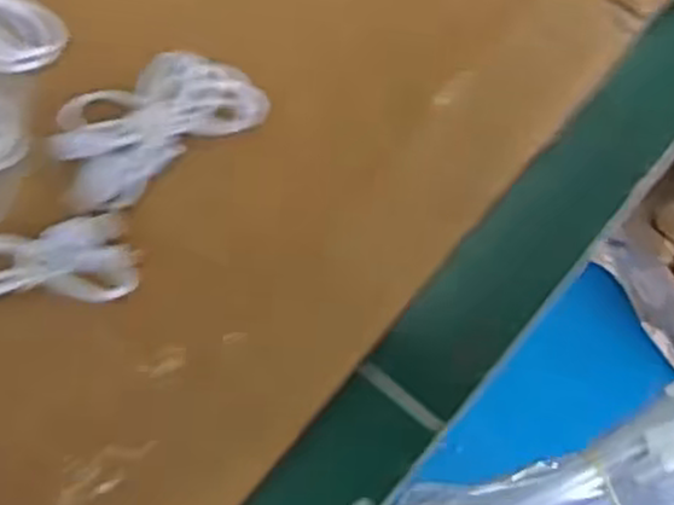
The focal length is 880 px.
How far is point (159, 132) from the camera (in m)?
0.323
